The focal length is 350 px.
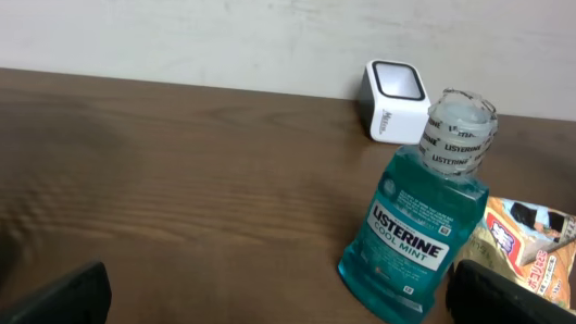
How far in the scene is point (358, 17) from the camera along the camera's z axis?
0.560m

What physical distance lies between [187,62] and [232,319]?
1.421 feet

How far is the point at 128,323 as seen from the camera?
0.813ft

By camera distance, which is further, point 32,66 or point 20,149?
point 32,66

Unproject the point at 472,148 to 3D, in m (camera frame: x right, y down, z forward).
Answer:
(0.103, -0.008, 0.200)

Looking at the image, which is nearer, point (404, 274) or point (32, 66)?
point (404, 274)

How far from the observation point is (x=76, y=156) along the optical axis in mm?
391

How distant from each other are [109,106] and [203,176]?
0.213m

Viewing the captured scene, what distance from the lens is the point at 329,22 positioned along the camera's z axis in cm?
55.9

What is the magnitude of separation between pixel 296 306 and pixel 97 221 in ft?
0.640

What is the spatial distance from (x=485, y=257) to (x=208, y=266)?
23.4 centimetres

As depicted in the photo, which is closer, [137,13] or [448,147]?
[448,147]

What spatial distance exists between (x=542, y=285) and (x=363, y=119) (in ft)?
1.120

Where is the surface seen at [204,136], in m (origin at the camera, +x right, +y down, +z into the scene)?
(-0.110, -0.034, 0.464)

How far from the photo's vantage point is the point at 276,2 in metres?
0.535

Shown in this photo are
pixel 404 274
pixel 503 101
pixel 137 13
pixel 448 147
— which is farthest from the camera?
pixel 503 101

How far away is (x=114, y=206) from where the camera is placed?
0.337 m

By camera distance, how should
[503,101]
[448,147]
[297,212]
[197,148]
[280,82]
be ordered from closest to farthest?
[448,147], [297,212], [197,148], [280,82], [503,101]

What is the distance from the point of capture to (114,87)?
541 mm

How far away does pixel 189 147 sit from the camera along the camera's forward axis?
439mm

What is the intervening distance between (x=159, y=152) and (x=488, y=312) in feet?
1.307

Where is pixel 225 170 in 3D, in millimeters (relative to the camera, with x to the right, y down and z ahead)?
(-74, 10, 413)

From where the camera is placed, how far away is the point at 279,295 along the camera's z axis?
0.943 feet
